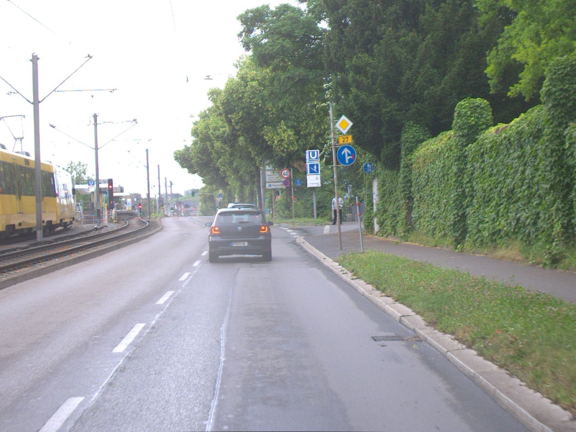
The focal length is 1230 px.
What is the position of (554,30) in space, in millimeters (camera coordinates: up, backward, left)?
(4732, -31800, -6864)

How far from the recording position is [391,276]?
2170 centimetres

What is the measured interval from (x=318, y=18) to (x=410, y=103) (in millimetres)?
12281

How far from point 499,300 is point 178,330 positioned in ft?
12.9

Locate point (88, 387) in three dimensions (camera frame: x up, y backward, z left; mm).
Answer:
(-1467, -10583, 1716)

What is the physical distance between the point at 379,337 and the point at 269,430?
5588mm

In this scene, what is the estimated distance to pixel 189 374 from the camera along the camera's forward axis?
11.2 metres

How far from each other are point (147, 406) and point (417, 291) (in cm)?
810

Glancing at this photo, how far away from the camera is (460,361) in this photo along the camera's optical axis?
1139 cm

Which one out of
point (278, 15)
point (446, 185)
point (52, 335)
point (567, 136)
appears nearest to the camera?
point (52, 335)

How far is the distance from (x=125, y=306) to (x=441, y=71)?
20.8 m

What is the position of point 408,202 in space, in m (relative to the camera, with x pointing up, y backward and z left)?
(0.44, -40.44, -3.94)

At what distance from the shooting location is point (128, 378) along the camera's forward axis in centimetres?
1100

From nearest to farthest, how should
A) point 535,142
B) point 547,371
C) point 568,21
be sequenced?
point 547,371
point 535,142
point 568,21

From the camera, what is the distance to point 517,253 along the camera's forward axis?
24.8 meters

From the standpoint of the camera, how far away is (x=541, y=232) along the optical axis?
23.2 meters

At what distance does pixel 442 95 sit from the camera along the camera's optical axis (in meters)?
37.5

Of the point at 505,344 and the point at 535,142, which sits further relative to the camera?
the point at 535,142

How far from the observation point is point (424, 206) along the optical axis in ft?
124

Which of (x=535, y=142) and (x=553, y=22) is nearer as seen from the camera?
(x=535, y=142)

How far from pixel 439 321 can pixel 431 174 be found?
21.9 meters

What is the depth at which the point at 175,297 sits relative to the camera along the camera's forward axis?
2078 centimetres

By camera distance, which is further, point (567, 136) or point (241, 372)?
point (567, 136)
